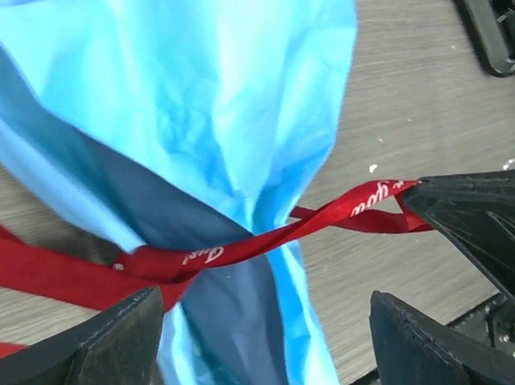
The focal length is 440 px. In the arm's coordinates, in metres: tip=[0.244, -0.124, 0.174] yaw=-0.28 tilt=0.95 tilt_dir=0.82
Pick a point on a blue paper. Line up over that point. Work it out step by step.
Blue paper: at (152, 107)
Going straight down, the gripper lands at: (163, 265)
Gap right in the picture: about -0.010 m
Gap up in the picture: about 0.079 m
Picture right, in the arm's axes = (cos(yaw), sin(yaw)) = (cos(-0.28), sin(-0.28)) = (0.961, -0.276)
Picture up, in the arm's axes = (-sin(yaw), cos(yaw)) = (0.276, 0.961)
Move = gap right * picture right + gap up * picture up = -0.010 * (0.961, -0.276) + 0.079 * (0.276, 0.961) = (0.012, 0.079) m
Target = tip + move = (0.244, -0.124) + (0.012, 0.079) = (0.256, -0.045) m
Length of the move = sqrt(0.012^2 + 0.079^2) = 0.080 m
Lined up before the move (within 0.02 m)? 0.080 >= 0.02, so no
